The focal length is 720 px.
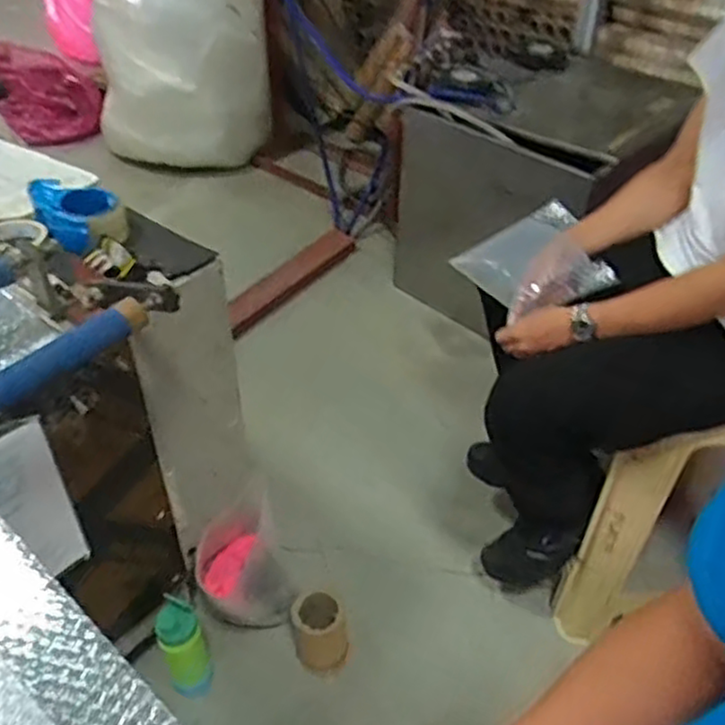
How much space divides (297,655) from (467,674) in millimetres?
333

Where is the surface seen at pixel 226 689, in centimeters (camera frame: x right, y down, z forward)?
(-25.1, 60.5, 132.7)

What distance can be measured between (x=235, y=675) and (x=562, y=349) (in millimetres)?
852

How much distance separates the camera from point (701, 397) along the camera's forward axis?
3.531ft

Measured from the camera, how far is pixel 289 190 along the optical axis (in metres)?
2.569

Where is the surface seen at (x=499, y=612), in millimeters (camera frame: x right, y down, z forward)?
(277, 505, 1451)

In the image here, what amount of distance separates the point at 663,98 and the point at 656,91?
0.098ft

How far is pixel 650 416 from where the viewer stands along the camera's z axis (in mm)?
1114

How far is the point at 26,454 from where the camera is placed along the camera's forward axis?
33.95 inches

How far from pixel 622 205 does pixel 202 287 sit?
0.714 meters

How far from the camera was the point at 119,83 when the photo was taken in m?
2.572

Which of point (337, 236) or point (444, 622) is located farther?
point (337, 236)

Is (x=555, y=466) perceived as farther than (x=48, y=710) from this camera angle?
Yes

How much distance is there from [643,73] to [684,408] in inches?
55.94

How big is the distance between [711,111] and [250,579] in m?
1.043

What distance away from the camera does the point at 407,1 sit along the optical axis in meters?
2.499

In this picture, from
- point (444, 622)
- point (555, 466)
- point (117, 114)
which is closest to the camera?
point (555, 466)

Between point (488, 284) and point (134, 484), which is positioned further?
point (488, 284)

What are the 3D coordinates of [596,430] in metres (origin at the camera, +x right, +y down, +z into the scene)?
(0.374, 0.108, 1.148)

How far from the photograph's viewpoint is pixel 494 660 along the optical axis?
1401mm

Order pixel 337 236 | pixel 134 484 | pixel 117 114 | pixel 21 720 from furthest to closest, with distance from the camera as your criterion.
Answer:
1. pixel 117 114
2. pixel 337 236
3. pixel 134 484
4. pixel 21 720

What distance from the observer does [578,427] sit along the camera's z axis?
115.4cm

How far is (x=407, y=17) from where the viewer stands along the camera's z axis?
260.8 cm
